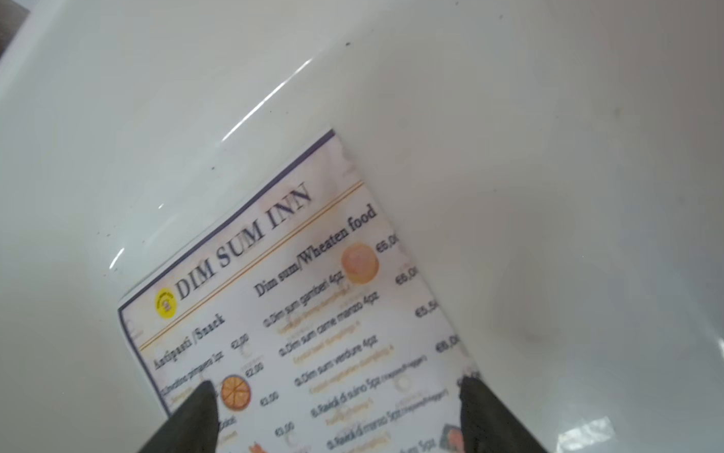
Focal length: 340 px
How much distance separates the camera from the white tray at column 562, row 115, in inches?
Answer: 4.0 inches
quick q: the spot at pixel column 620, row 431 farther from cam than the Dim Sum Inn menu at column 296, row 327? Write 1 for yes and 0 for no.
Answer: 0
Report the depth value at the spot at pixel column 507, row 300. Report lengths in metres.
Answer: 0.115 metres
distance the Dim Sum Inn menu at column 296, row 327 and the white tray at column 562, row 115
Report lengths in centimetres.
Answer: 11.6 centimetres
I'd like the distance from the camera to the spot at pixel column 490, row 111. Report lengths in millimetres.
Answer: 107 millimetres
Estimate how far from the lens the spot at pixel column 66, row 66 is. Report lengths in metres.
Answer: 0.089 metres
